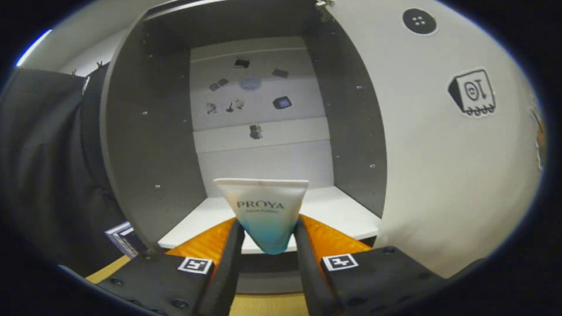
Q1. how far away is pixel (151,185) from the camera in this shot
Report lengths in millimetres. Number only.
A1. 287

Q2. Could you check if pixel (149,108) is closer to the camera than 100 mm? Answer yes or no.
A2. No

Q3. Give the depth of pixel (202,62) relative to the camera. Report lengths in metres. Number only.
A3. 0.52

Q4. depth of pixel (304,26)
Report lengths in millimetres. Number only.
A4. 464

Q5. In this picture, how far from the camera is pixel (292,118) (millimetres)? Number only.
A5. 557

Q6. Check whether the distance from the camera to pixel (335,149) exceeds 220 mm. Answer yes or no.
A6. Yes

